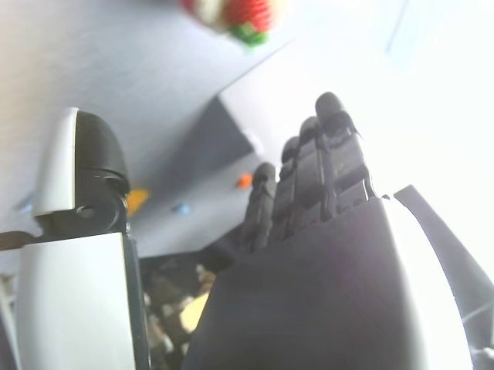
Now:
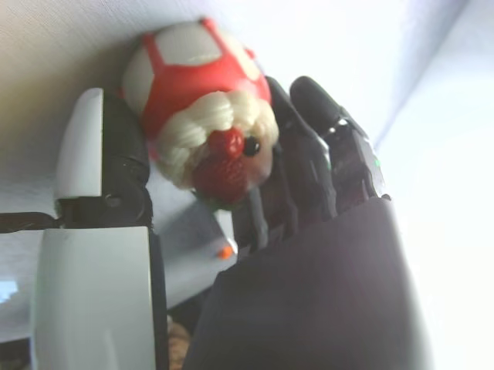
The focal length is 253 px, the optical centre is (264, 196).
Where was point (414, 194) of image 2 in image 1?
[430, 91]
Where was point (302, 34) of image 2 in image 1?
out of view
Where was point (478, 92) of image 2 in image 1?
out of view
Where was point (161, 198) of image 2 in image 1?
[171, 91]
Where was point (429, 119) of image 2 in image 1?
out of view
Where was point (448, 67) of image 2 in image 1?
out of view
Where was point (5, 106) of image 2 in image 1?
out of view
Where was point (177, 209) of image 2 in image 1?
[189, 110]
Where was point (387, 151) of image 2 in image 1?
[400, 45]
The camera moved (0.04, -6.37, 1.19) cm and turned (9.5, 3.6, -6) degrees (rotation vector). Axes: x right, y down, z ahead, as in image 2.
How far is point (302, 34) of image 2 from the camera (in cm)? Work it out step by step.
Same point in image 1: out of view, so can't triangulate
Depth ≈ 14.5 cm
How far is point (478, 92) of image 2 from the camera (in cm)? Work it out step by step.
Same point in image 1: out of view, so can't triangulate
Depth ≈ 24.7 cm
